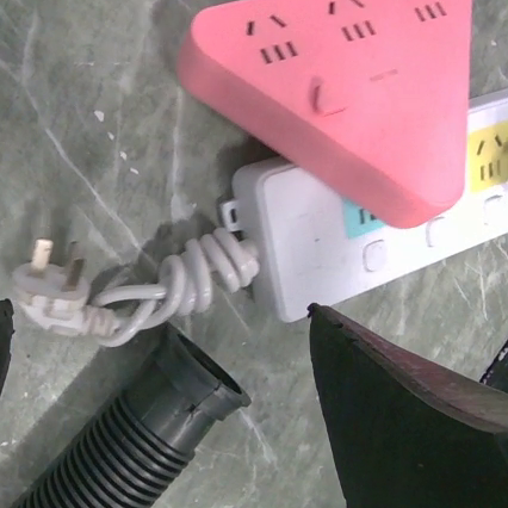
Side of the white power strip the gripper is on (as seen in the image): left
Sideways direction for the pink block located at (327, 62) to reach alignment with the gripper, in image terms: left.
